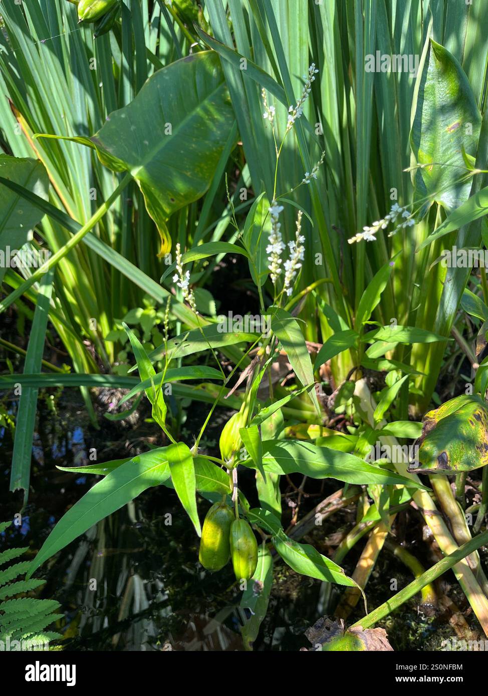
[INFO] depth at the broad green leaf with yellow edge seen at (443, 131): 66.1 centimetres
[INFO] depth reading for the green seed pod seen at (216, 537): 59.4 centimetres
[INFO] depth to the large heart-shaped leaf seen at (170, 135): 84.0 centimetres
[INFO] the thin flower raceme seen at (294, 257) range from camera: 60.9 centimetres
